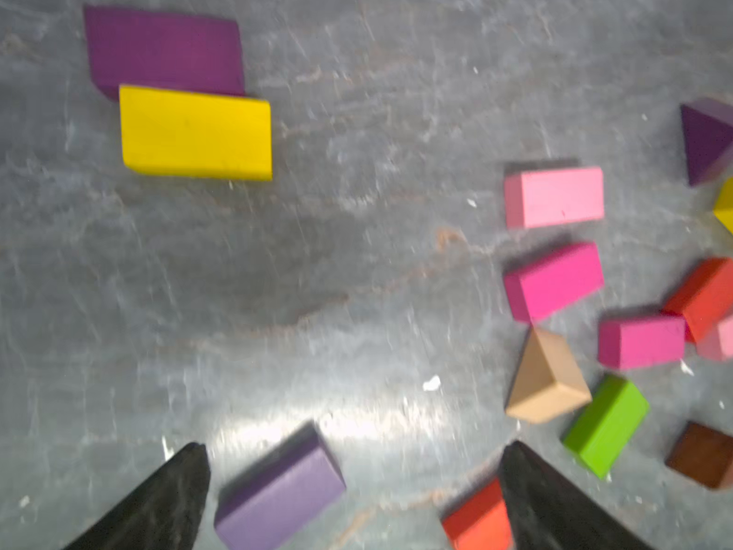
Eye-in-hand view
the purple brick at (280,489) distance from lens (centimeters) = 15.3
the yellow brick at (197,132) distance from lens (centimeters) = 13.3
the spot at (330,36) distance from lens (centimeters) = 16.3
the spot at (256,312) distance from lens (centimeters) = 15.8
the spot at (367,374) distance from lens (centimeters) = 17.8
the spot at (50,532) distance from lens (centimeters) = 13.5
